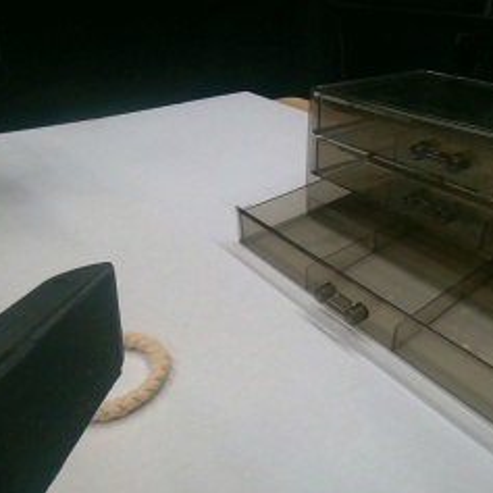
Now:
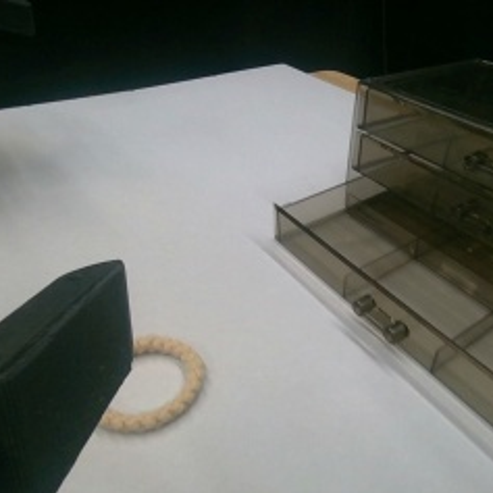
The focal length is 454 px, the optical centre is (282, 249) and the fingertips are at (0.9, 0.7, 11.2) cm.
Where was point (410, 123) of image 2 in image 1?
[362, 124]
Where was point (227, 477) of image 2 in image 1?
[193, 456]
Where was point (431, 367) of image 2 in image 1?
[392, 346]
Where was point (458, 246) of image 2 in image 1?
[415, 238]
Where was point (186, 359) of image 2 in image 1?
[150, 351]
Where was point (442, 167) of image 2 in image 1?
[392, 161]
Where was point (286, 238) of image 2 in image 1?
[249, 240]
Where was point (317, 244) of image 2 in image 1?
[279, 240]
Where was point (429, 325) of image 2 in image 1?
[389, 304]
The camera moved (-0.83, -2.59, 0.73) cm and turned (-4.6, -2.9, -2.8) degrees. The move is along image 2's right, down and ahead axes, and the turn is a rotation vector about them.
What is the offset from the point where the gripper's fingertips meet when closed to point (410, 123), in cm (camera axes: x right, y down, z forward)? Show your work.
Same point in image 1: (362, 124)
Lens distortion: small
Without the rotation = (362, 124) rotated by (4.6, 2.9, 2.8) degrees = (395, 87)
Disparity in y = 87 - 123 = -36 px
Pixels from centre = 87 - 249 = -162 px
Depth = (focal length · move down - pixels from centre · move ahead) / disparity = (454 · (-2.59) - (-162) · 0.73) / (-36) = (-1175.86 - (-118.26)) / (-36) = -1057.6 / (-36) = 29.4 cm
Right of the camera = (x - centre x) · depth / focal length = (410 - 282) · 29.4 / 454 = 8.3 cm
Down from the camera = (y - centre y) · depth / focal length = (123 - 249) · 29.4 / 454 = -8.2 cm
From the fingertips = (right, down, depth) - fingertips = (8.3, -8.2, 29.4) - (0.9, 0.7, 11.2) = (7.4, -8.9, 18.2) cm
If I closed now, would that point be between the fingertips? no
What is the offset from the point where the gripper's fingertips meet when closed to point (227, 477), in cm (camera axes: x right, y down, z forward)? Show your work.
Same point in image 1: (193, 456)
Lens distortion: small
Without the rotation = (193, 456) rotated by (4.6, 2.9, 2.8) degrees = (210, 408)
Disparity in y = 408 - 477 = -69 px
Pixels from centre = 408 - 249 = 159 px
Depth = (focal length · move down - pixels from centre · move ahead) / disparity = (454 · (-2.59) - 159 · 0.73) / (-69) = (-1175.86 - 116.07) / (-69) = -1291.93 / (-69) = 18.7 cm
Right of the camera = (x - centre x) · depth / focal length = (227 - 282) · 18.7 / 454 = -2.3 cm
Down from the camera = (y - centre y) · depth / focal length = (477 - 249) · 18.7 / 454 = 9.4 cm
From the fingertips = (right, down, depth) - fingertips = (-2.3, 9.4, 18.7) - (0.9, 0.7, 11.2) = (-3.2, 8.7, 7.5) cm
If I closed now, would that point be between the fingertips? no
